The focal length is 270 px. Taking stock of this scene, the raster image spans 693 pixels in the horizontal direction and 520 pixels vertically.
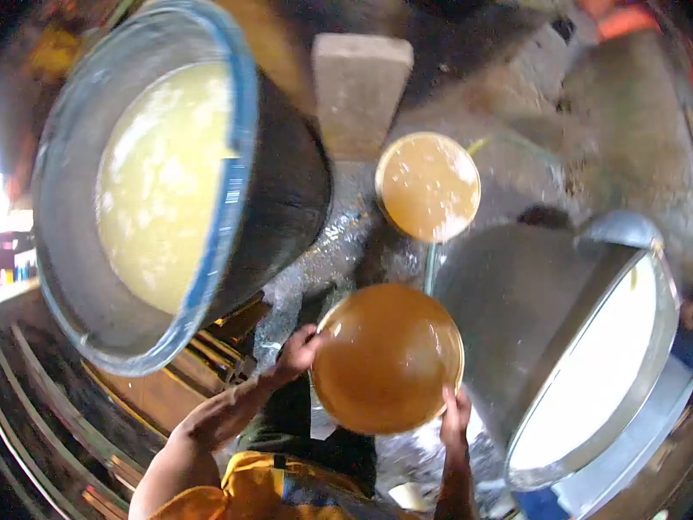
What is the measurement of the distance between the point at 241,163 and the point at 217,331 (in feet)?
3.807

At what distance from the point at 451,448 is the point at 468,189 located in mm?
667

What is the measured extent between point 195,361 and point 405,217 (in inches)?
26.08

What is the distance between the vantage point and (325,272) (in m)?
1.129

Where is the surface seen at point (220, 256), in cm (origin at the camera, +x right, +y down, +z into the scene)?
(-11.6, -0.4, 22.8)

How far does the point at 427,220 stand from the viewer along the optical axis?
0.724m

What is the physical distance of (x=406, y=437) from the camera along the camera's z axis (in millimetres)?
1363

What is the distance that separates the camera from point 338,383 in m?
0.527

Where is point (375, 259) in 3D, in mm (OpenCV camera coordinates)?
(122, -4, 1121)

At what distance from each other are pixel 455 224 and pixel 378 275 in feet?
1.576

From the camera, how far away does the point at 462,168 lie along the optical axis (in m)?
0.688

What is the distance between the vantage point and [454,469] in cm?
35.9

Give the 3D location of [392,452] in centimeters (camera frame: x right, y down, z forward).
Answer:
(29.3, 125.6, 139.4)

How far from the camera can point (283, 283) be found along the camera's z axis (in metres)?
1.128

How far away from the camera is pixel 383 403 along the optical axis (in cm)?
55.4

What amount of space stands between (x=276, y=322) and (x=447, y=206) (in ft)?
2.865

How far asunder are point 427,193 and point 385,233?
0.406m

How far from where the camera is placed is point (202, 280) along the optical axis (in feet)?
0.767
